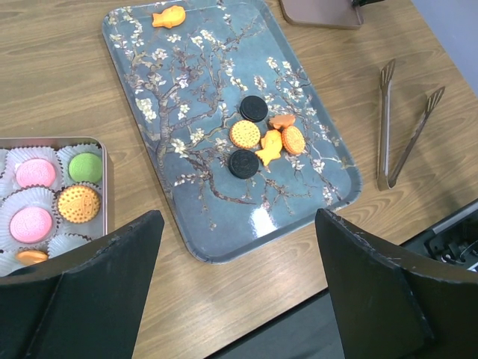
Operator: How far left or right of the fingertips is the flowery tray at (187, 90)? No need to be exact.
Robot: I'd say 85 mm left.
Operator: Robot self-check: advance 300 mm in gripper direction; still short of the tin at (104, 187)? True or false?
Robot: false
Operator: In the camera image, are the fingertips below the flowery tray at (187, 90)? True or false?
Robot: True.
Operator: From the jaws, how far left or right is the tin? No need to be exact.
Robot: For the tin: 164 mm left.
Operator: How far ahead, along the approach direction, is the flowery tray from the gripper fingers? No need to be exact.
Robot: 337 mm along the approach axis.
